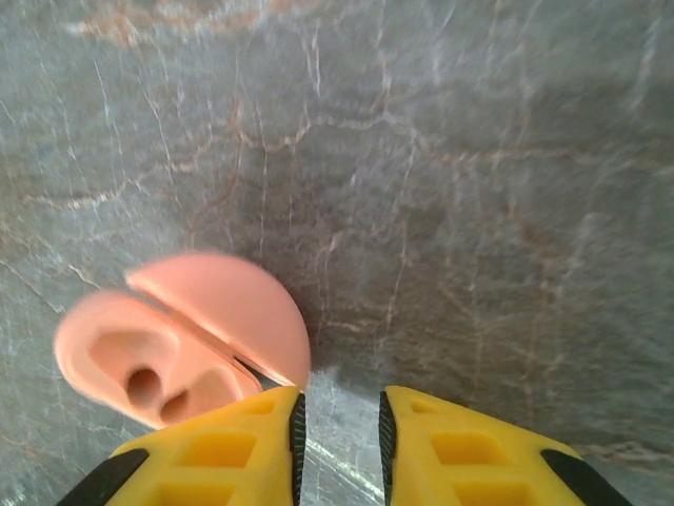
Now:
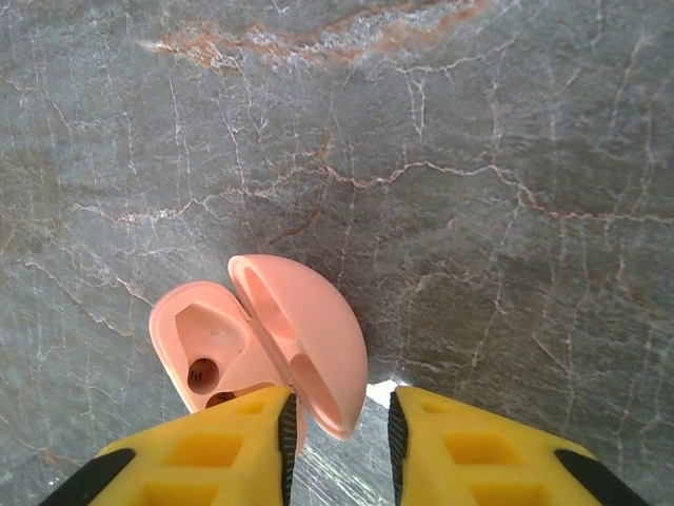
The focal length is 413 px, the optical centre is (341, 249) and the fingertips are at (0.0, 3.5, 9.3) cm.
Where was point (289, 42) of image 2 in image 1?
[194, 11]
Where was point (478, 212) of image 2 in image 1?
[377, 164]
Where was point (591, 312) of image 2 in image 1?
[489, 256]
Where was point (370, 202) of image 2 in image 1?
[280, 165]
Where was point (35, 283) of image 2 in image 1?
[0, 278]
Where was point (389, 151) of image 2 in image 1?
[292, 111]
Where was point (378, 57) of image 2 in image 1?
[274, 17]
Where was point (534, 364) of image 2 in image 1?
[443, 314]
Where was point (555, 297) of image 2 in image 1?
[455, 244]
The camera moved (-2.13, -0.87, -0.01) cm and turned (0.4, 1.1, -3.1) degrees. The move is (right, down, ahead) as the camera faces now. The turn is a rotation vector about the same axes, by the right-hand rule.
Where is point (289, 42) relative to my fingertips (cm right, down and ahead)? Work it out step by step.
Same point in image 1: (194, 11)
Lens distortion: small
Without the rotation = (194, 11) rotated by (-0.4, -1.1, 3.1) degrees = (199, 5)
Disparity in x = 199 − 289 = -90 px
Pixels from centre = 199 − 341 = -142 px
Depth = (focal length × move right − pixels from centre × move ahead) ÷ disparity = (413 × (-2.13) − (-142) × (-0.01)) ÷ (-90) = (-879.69 − 1.42) ÷ (-90) = -881.11 ÷ (-90) = 9.8 cm
Right of the camera = (x − centre x) × depth ÷ focal length = (289 − 341) × 9.8 ÷ 413 = -1.2 cm
Down from the camera = (y − centre y) × depth ÷ focal length = (42 − 249) × 9.8 ÷ 413 = -4.9 cm
Offset = (right, down, depth) − fingertips = (-1.2, -4.9, 9.8) − (0.0, 3.5, 9.3) = (-1.2, -8.4, 0.5) cm
Between the fingers? no
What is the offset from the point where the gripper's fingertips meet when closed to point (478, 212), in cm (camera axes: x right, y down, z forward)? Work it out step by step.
Same point in image 1: (377, 164)
Lens distortion: small
Without the rotation = (377, 164) rotated by (-0.4, -1.1, 3.1) degrees = (373, 169)
Disparity in x = 373 − 478 = -105 px
Pixels from centre = 373 − 341 = 32 px
Depth = (focal length × move right − pixels from centre × move ahead) ÷ disparity = (413 × (-2.13) − 32 × (-0.01)) ÷ (-105) = (-879.69 − (-0.32)) ÷ (-105) = -879.37 ÷ (-105) = 8.4 cm
Right of the camera = (x − centre x) × depth ÷ focal length = (478 − 341) × 8.4 ÷ 413 = 2.8 cm
Down from the camera = (y − centre y) × depth ÷ focal length = (212 − 249) × 8.4 ÷ 413 = -0.8 cm
Offset = (right, down, depth) − fingertips = (2.8, -0.8, 8.4) − (0.0, 3.5, 9.3) = (2.8, -4.3, -0.9) cm
Between the fingers? no
